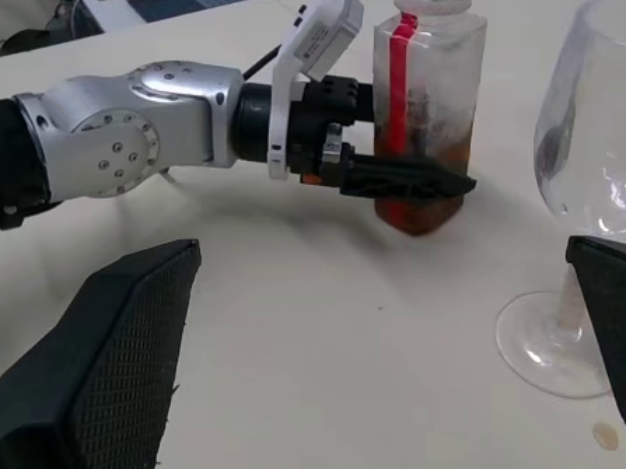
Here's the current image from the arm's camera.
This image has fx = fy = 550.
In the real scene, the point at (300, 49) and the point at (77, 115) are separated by 118mm, point to point.
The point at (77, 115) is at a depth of 278mm.
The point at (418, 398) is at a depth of 277mm.
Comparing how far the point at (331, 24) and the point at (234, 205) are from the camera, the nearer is the point at (331, 24).
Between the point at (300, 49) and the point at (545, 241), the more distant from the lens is the point at (545, 241).
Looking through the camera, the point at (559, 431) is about 260mm away.
